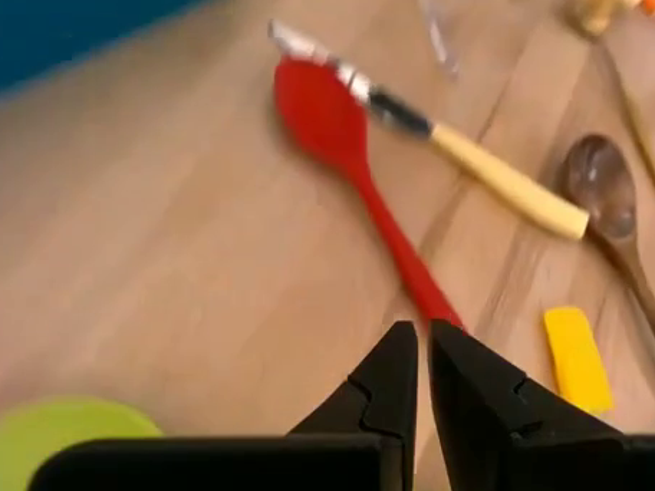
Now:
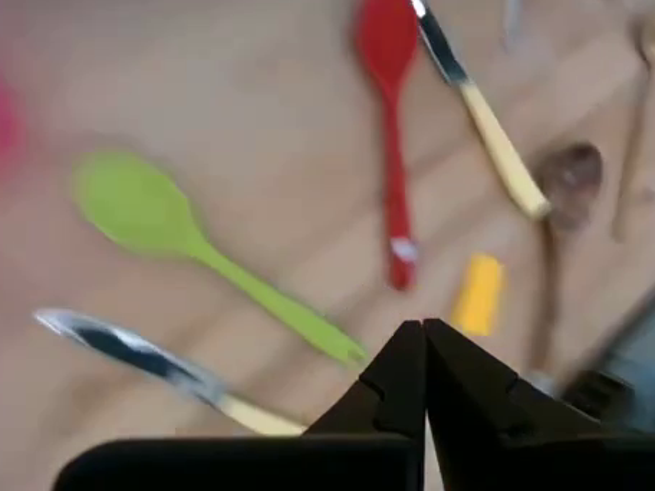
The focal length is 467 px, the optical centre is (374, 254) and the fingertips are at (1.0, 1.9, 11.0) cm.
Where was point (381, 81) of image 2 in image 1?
[345, 170]
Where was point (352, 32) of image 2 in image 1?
[285, 129]
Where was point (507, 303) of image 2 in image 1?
[615, 351]
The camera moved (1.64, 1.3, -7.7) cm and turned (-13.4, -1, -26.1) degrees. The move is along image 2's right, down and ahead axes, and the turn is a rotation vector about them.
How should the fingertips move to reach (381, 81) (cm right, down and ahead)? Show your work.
Same point in image 1: (345, 170)
Lens distortion: small
Without the rotation = (345, 170) rotated by (13.4, 1, 26.1) degrees = (420, 51)
Disparity in x = 420 - 381 = 39 px
Pixels from centre = 420 - 374 = 46 px
Depth = (focal length * move right - pixels from centre * move ahead) / disparity = (467 * 1.64 - 46 * (-7.7)) / 39 = (765.88 - (-354.2)) / 39 = 1120.08 / 39 = 28.7 cm
Right of the camera = (x - centre x) * depth / focal length = (381 - 374) * 28.7 / 467 = 0.4 cm
Down from the camera = (y - centre y) * depth / focal length = (81 - 254) * 28.7 / 467 = -10.6 cm
From the fingertips = (right, down, depth) - fingertips = (0.4, -10.6, 28.7) - (1.0, 1.9, 11.0) = (-0.6, -12.5, 17.7) cm
Between the fingers? no
